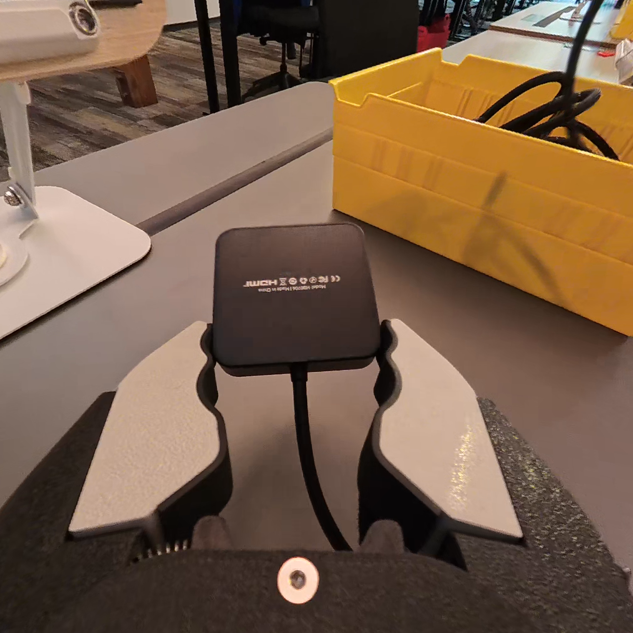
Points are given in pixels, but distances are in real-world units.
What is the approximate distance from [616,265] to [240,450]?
26.3 centimetres

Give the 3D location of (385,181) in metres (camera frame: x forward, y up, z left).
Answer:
(0.294, 0.110, -0.056)

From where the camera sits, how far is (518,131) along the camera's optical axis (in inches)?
12.08

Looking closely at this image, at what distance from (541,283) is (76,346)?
0.331 meters

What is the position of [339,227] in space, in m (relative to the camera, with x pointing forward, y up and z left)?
(0.138, 0.035, -0.009)

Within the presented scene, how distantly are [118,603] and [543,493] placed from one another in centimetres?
7.6

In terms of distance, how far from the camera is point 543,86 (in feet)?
1.195

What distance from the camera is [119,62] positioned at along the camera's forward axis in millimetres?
202

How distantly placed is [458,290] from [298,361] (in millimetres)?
205

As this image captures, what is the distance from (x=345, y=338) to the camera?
0.118 m

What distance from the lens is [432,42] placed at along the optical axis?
3.976 meters

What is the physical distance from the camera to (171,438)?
7.2cm

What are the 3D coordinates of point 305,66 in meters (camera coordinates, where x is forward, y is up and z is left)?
(3.220, 2.217, 0.116)

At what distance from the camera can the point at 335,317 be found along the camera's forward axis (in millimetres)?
121

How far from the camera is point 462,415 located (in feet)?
0.274

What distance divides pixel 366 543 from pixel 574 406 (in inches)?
8.40

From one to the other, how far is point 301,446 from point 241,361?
38 millimetres

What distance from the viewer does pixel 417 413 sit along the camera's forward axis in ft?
0.273
